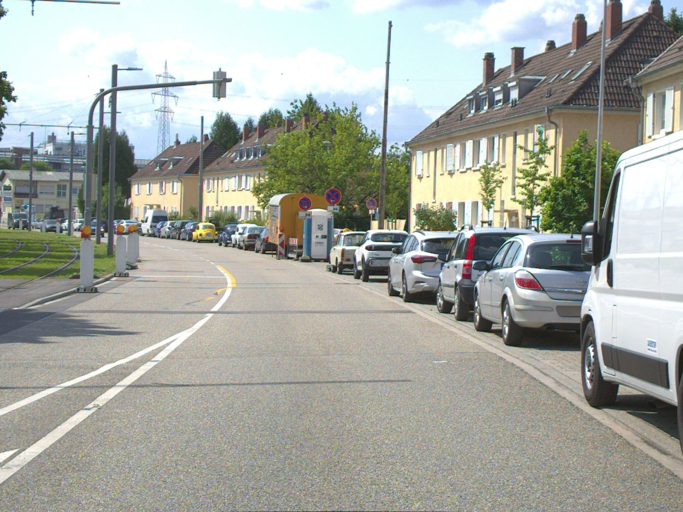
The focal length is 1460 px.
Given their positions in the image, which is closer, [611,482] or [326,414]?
[611,482]

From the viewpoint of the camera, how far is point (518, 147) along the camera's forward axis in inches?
2563

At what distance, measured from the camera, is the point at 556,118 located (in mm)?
59054

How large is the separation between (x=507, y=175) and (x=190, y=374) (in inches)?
2078

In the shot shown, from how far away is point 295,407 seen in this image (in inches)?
471

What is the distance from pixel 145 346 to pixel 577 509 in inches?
428

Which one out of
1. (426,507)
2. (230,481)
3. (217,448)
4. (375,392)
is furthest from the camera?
(375,392)

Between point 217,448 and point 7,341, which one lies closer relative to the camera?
point 217,448

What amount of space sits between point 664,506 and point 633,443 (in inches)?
93.4

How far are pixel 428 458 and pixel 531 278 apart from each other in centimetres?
917

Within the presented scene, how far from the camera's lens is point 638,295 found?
1084cm

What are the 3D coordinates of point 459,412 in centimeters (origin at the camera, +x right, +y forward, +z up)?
(94, 1170, -124)

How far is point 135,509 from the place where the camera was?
774 centimetres

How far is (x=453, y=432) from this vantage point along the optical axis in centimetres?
1057

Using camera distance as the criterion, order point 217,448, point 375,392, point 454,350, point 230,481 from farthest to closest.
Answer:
point 454,350 > point 375,392 > point 217,448 > point 230,481

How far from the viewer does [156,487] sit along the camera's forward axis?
327 inches

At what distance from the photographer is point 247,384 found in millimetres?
13598

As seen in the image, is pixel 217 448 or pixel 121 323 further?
pixel 121 323

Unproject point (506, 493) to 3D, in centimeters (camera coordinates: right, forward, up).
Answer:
(92, 821, -132)

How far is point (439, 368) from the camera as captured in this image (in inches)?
601

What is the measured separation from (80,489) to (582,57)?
194 ft

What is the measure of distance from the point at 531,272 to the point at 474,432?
26.5 feet

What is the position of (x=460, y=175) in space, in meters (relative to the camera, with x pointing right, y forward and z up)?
(6.17, 75.89, 4.13)
